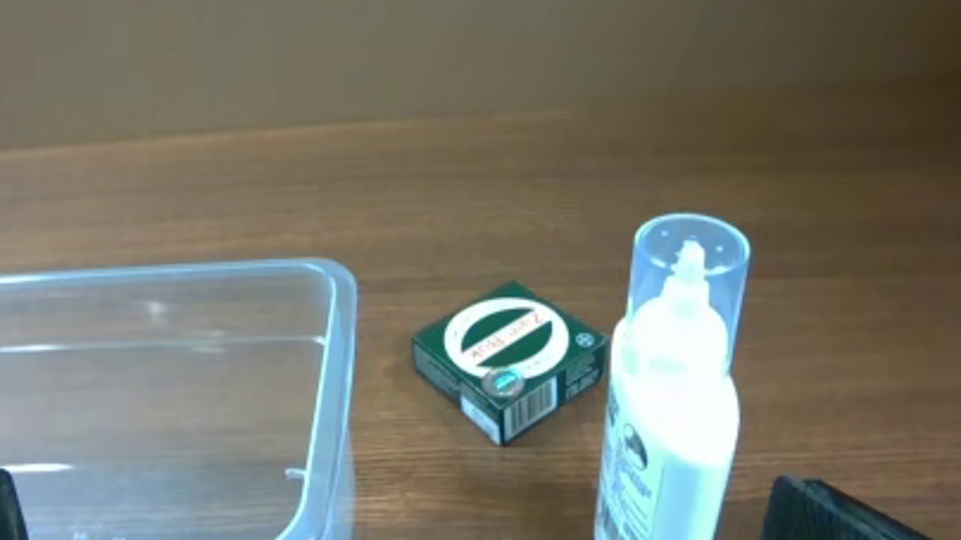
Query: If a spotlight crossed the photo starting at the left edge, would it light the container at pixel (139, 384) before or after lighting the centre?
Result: before
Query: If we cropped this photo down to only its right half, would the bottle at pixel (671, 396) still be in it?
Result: yes
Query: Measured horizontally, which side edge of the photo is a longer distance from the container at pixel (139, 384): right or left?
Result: right
